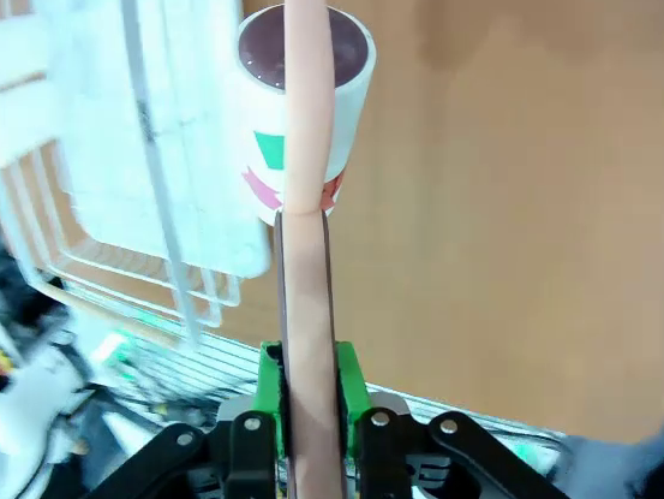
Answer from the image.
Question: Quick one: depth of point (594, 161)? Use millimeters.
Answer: 291 mm.

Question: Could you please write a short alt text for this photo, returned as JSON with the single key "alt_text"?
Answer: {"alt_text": "View from a gripper holding a long beige object over a wooden-looking surface, with a patterned cup and a white wire rack nearby."}

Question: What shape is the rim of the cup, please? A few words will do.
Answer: Round, like a circle

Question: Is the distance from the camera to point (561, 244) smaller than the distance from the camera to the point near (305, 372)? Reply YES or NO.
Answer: NO.

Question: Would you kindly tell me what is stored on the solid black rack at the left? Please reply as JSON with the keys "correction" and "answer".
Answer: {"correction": "The rack at the left is white and made of wire, not solid black.", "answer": "Pale, whitish items are in or against it, but it isn't clear exactly what they are."}

